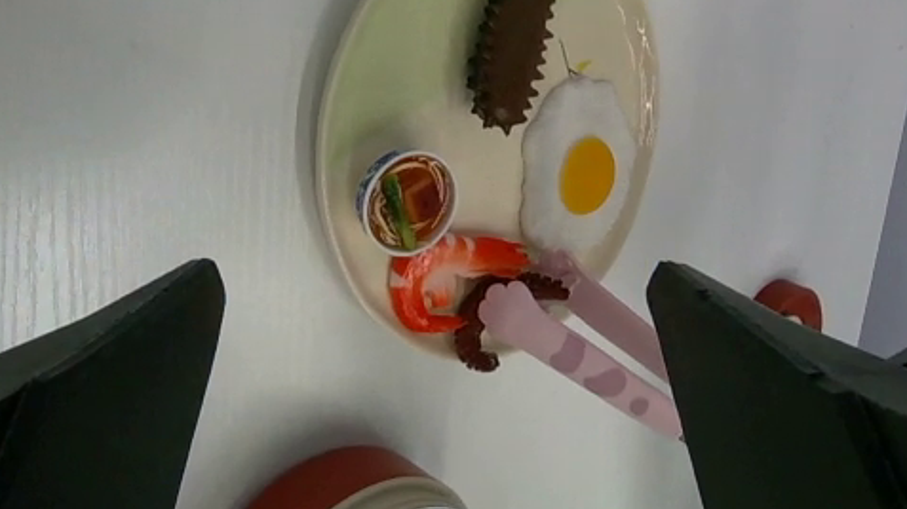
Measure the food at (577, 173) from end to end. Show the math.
True size: about 8.9 cm
Opposite edges: (573, 251), (582, 77)
Apparent size = sqrt((582 - 573)^2 + (251 - 77)^2) = 174 px
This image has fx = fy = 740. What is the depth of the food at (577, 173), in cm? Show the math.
Depth = focal length * true size / apparent size = 740 * 8.9 / 174 = 37.9 cm
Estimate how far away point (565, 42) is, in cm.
35.6
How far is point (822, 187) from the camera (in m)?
0.592
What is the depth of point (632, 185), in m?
0.407
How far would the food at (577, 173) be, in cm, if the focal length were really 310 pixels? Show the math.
Depth = focal length * true size / apparent size = 310 * 8.9 / 174 = 15.9 cm
